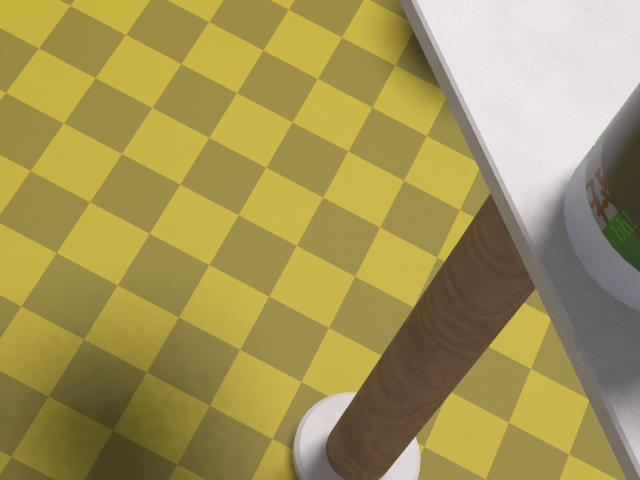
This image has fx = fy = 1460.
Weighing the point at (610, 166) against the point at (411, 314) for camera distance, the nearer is the point at (610, 166).
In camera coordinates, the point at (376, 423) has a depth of 22.7 inches.
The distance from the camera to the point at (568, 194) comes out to 15.3 inches.
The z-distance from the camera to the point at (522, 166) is 15.5 inches.
